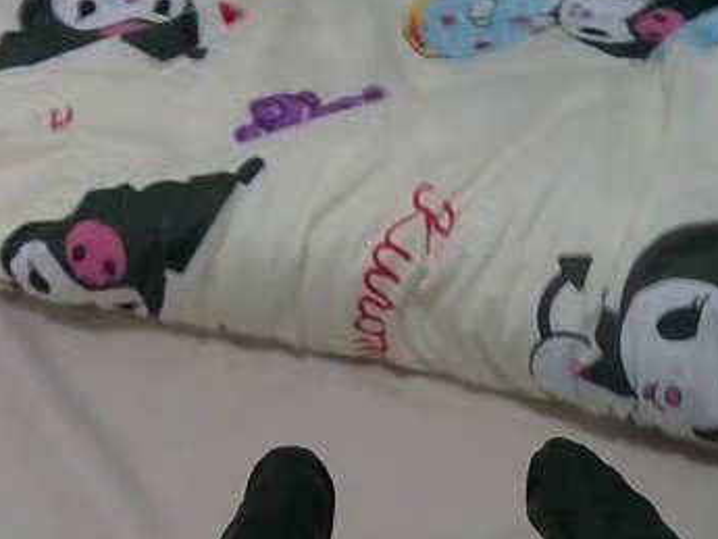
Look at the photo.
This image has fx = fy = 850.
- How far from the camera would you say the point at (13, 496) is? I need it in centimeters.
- around 50.3 centimeters
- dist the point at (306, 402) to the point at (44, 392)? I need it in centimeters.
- around 17.9 centimeters
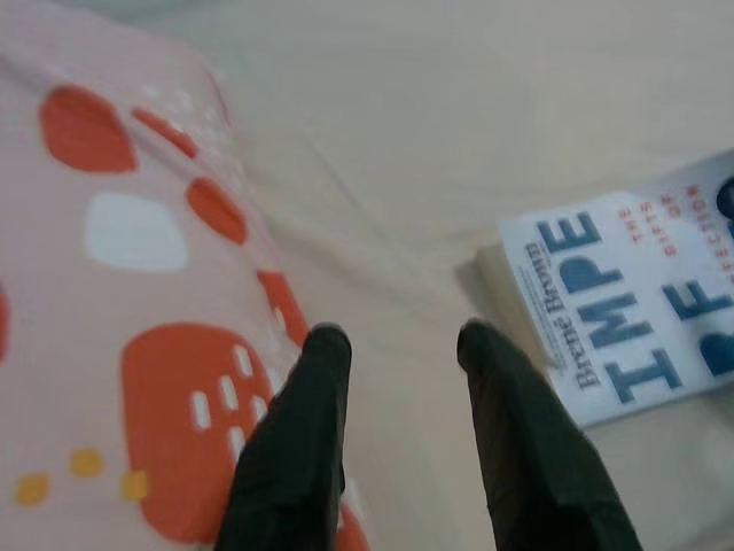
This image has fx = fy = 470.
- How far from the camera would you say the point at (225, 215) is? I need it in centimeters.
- around 28.5 centimeters
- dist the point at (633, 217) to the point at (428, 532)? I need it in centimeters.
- around 25.3 centimeters
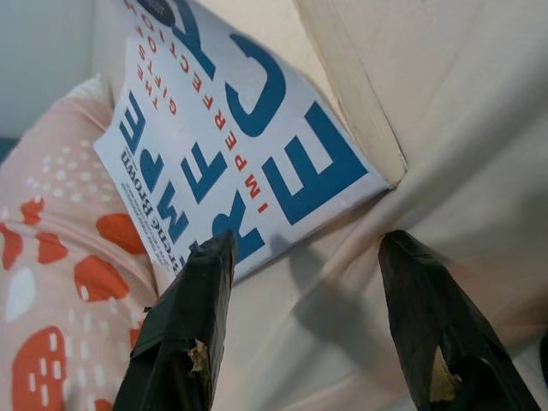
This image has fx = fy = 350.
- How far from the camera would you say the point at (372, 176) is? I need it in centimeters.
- around 9.3 centimeters
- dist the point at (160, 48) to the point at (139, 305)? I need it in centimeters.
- around 28.7 centimeters
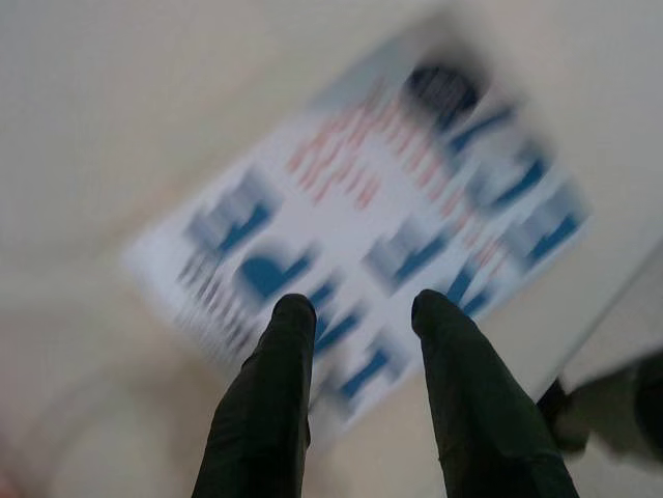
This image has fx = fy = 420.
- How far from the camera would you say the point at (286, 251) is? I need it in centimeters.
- around 23.4 centimeters
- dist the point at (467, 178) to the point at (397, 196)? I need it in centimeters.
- around 3.9 centimeters
